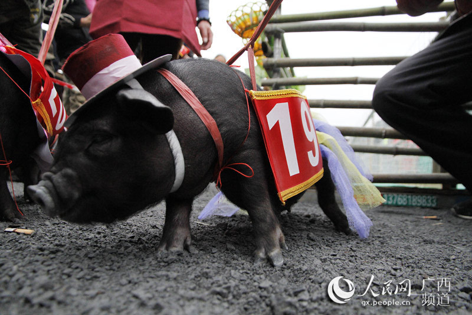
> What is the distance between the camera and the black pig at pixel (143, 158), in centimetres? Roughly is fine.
66
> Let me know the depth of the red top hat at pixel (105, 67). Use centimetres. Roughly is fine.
69
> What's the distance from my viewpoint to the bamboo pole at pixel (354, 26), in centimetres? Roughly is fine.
189
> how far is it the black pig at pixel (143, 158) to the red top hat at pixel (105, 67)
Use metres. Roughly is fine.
0.19
